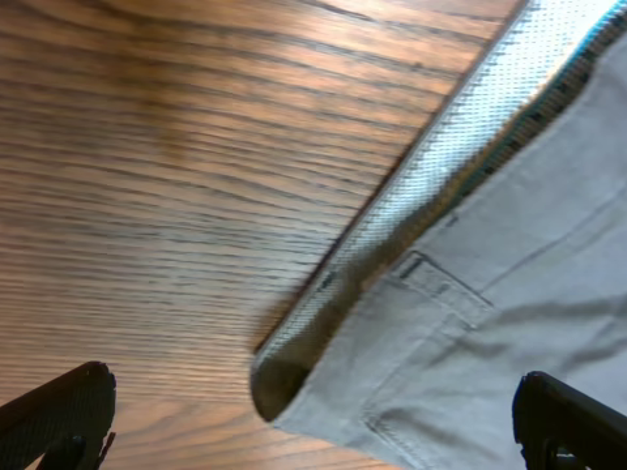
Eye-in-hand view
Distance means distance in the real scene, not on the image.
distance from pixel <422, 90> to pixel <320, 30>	1.3 inches
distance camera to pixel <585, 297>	6.0 inches
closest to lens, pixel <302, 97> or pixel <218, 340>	Pixel <302, 97>
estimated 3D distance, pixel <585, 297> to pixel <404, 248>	2.9 inches
